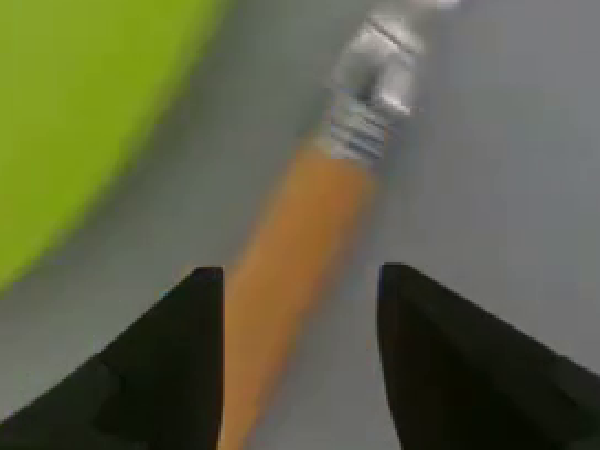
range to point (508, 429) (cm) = 6.9
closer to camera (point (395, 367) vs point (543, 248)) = point (395, 367)
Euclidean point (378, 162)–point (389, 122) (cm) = 0.7
